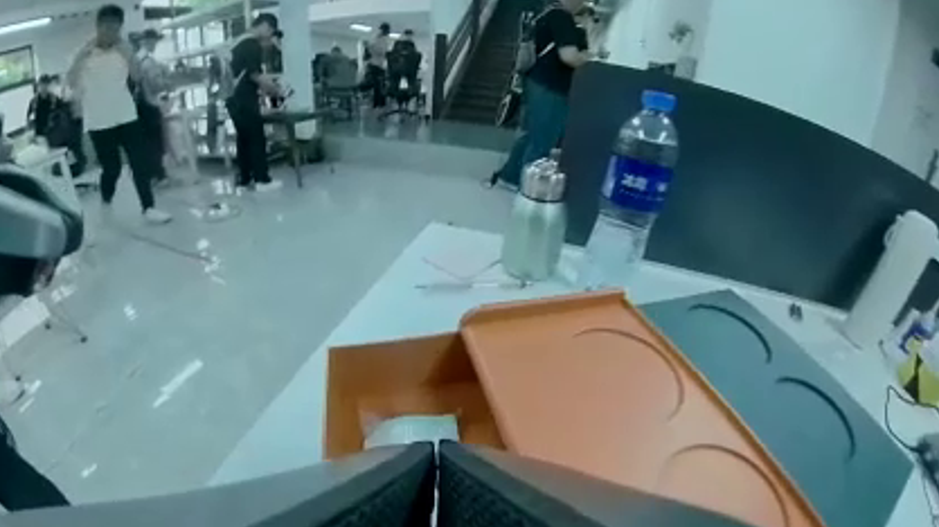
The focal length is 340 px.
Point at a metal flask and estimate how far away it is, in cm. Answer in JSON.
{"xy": [537, 221], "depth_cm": 37.1}
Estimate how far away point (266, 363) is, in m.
1.193
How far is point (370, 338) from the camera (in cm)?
30.9
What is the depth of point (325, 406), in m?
0.182
